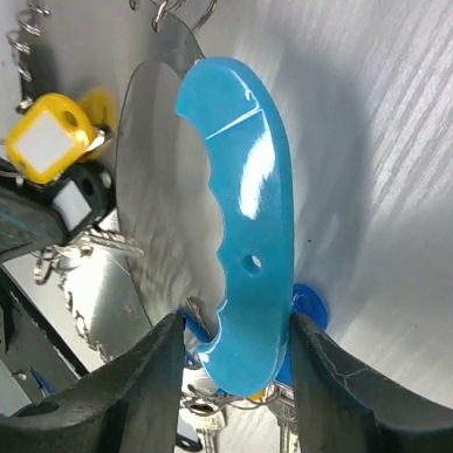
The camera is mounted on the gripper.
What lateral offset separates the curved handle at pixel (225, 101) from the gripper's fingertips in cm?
Left: 0.3 centimetres.
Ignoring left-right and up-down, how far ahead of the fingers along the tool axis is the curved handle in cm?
3.4 centimetres.
